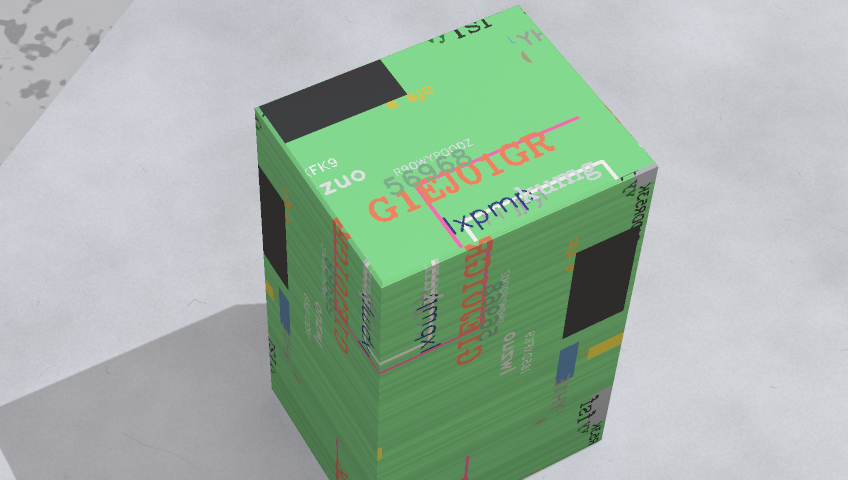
Measured from the camera, the box at pixel column 449, row 257 is 39 cm away.
Taking depth into account, the box at pixel column 449, row 257 and the surface at column 433, row 165 are 3 cm apart.
Weighing the surface at column 433, row 165 against the surface at column 426, row 27 for camera distance, the nearer is the surface at column 433, row 165.
